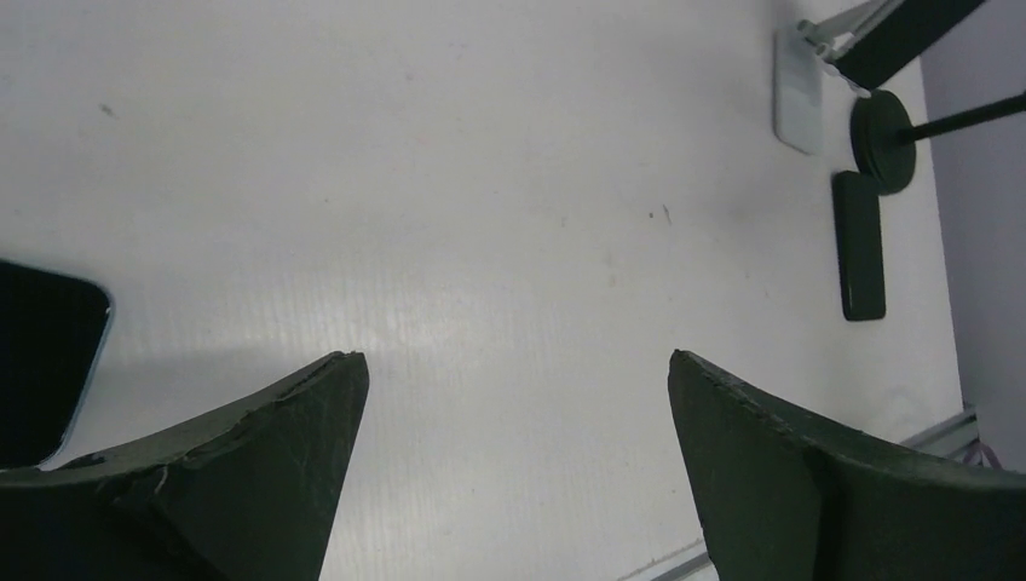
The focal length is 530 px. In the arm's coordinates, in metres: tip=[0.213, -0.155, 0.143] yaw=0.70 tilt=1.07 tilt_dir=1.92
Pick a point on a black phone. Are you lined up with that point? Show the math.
Black phone: at (55, 305)
Spot straight below the gripper: (377, 353)
Gap right in the picture ≈ -0.122 m
Gap up in the picture ≈ 0.018 m
Picture right, in the arm's axes = (cos(yaw), sin(yaw)) = (cos(0.70), sin(0.70)) = (0.765, 0.644)
Picture up, in the arm's axes = (-sin(yaw), cos(yaw)) = (-0.644, 0.765)
Move = gap right × picture right + gap up × picture up = -0.122 × (0.765, 0.644) + 0.018 × (-0.644, 0.765) = (-0.105, -0.065) m
Goal = tip + move = (0.213, -0.155) + (-0.105, -0.065) = (0.108, -0.220) m
Length of the move = √((-0.105)² + (-0.065)²) = 0.123 m
Lined up (within 0.02 m)? 0.123 ≥ 0.02, so no
